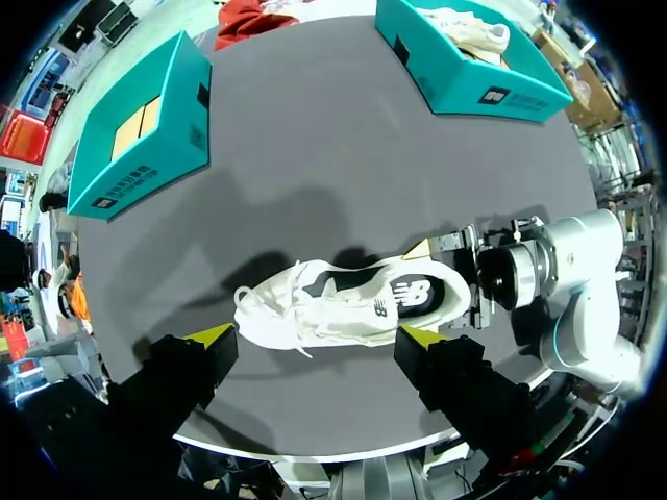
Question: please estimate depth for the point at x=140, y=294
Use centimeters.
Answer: 34.6 cm.

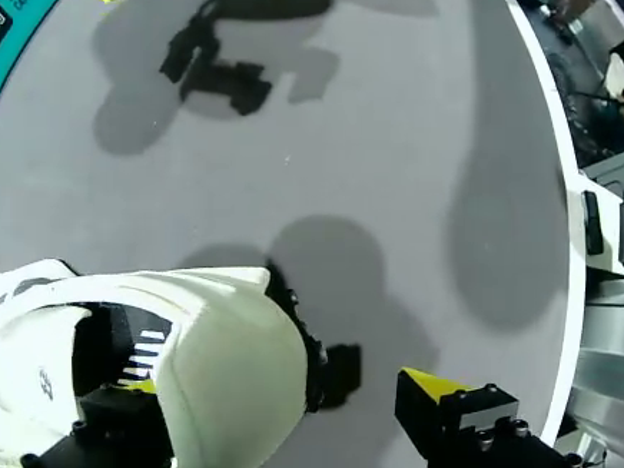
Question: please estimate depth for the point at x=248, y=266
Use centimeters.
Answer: 17.6 cm.

